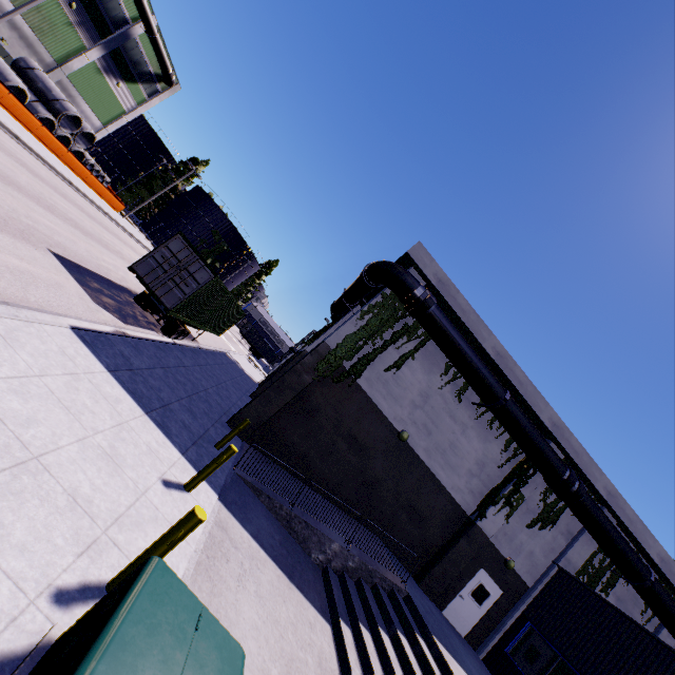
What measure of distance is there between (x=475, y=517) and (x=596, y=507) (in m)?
4.92

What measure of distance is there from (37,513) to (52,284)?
306 inches

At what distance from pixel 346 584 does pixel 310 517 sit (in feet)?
6.76

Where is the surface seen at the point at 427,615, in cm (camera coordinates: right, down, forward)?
(281, 866, 1052)

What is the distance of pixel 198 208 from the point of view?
57.6m

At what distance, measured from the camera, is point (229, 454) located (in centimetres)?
687

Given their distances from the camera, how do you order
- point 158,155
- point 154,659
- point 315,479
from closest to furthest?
point 154,659, point 315,479, point 158,155

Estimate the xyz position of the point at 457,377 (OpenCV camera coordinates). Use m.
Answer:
(5.32, 1.76, 15.01)

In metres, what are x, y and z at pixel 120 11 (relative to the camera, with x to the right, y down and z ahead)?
(-19.32, -29.09, 30.08)

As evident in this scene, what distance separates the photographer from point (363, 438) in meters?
14.2

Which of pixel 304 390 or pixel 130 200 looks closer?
pixel 304 390

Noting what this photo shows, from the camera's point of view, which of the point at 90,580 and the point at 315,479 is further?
the point at 315,479

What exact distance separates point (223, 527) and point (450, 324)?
1050cm

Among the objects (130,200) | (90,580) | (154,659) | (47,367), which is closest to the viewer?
(154,659)

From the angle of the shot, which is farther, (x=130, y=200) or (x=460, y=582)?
(x=130, y=200)

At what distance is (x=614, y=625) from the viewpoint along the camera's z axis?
11.9 meters

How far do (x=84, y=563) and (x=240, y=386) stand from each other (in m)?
19.3

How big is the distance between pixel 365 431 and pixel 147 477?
31.5ft

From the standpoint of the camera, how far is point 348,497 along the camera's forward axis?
13.9 meters

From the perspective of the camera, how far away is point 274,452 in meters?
13.5

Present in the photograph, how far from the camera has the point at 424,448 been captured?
1461 centimetres

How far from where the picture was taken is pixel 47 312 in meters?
7.58

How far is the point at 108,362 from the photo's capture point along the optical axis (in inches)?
310
